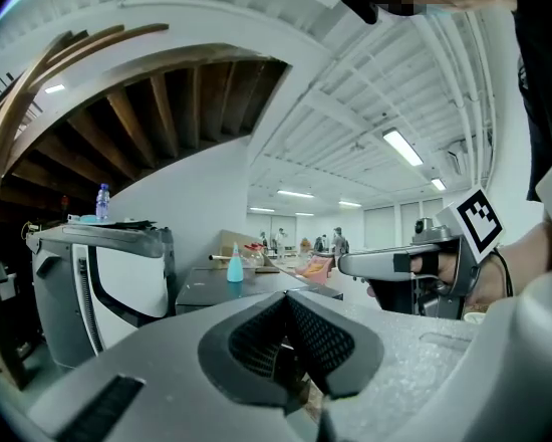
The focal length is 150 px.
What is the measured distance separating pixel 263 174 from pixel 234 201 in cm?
199.8

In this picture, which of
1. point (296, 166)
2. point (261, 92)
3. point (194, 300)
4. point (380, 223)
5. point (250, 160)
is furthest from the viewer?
point (380, 223)

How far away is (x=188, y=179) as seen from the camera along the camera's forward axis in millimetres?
1746

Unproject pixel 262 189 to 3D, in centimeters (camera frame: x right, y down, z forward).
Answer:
(-42.7, -98.1, 460.6)

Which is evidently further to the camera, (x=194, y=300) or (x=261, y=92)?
(x=261, y=92)

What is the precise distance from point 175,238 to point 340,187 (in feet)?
13.742

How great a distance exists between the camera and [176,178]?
167.3cm

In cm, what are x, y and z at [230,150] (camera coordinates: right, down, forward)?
(-67.0, -101.6, 201.1)

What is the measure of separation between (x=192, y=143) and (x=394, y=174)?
4067 mm

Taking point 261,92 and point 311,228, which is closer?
point 261,92

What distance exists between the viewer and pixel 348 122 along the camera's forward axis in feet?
4.941

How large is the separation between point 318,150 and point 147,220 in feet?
8.938

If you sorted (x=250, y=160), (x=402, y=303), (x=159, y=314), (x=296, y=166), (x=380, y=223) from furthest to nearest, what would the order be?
(x=380, y=223) → (x=296, y=166) → (x=250, y=160) → (x=159, y=314) → (x=402, y=303)

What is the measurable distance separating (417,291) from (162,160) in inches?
89.96

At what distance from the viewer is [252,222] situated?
5.195 meters

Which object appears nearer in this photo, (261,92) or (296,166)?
(261,92)

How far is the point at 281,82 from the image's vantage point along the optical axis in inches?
42.38

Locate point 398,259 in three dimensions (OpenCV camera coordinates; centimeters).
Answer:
(11.9, 3.9, 11.9)

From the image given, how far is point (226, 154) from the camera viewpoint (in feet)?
6.508

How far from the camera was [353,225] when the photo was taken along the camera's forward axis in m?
4.783

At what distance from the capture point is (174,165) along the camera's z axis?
1649mm

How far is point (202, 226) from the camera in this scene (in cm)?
183.0

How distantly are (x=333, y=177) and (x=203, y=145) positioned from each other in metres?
3.034
